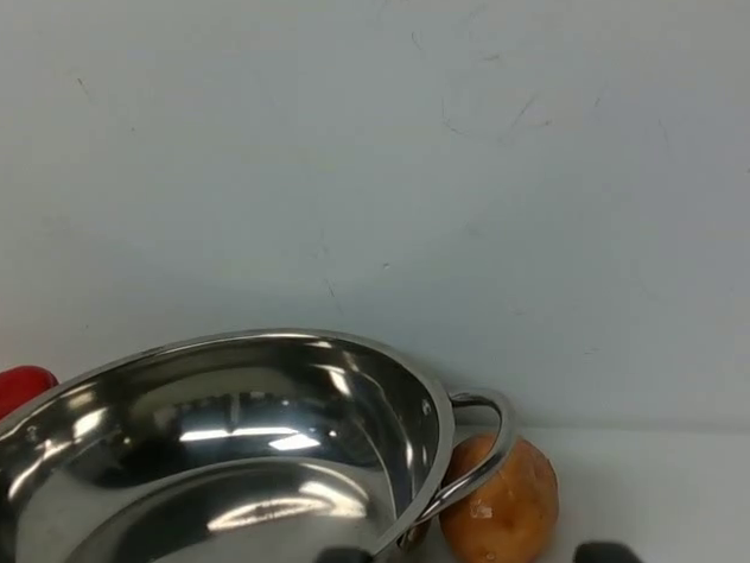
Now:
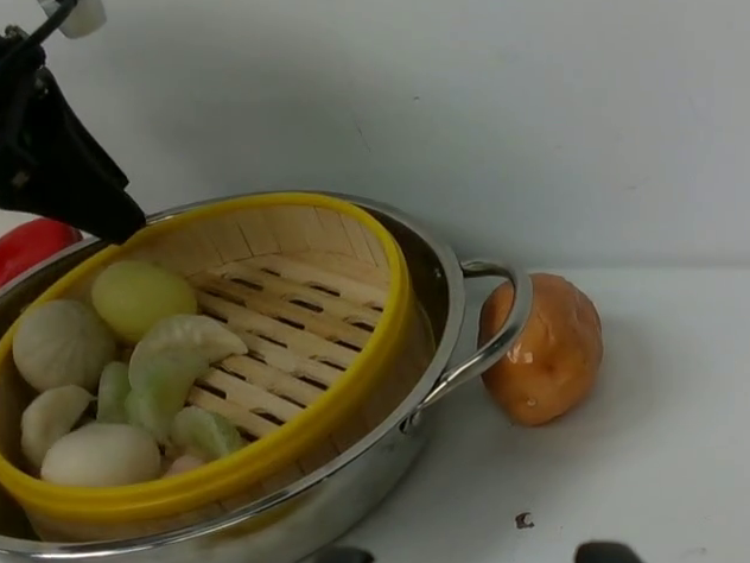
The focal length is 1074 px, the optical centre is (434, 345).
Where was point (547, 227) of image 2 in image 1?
[507, 388]
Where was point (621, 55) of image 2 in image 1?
[577, 233]
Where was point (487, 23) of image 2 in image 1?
[454, 200]
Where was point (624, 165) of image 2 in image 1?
[580, 333]
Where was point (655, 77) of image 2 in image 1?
[608, 254]
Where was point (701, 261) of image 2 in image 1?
[653, 425]
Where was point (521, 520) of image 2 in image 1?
out of view
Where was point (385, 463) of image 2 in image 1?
out of view
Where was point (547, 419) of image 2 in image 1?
out of view
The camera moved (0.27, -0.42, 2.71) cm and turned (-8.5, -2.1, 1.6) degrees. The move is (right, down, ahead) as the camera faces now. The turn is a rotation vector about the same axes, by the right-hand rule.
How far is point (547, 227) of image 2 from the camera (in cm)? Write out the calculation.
In image 1: (507, 388)
Lens distortion: small
Without the rotation = (507, 388) rotated by (8.5, 2.1, -1.6) degrees = (546, 225)
Shift in y = 225 - 227 = -2 px, too small to triangulate
Depth ≈ 64.1 cm
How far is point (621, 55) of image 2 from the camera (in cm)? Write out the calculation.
In image 1: (577, 233)
Lens distortion: small
Without the rotation = (577, 233) rotated by (8.5, 2.1, -1.6) degrees = (616, 62)
Shift in y = 62 - 55 = 7 px, too small to triangulate
Depth ≈ 55.6 cm
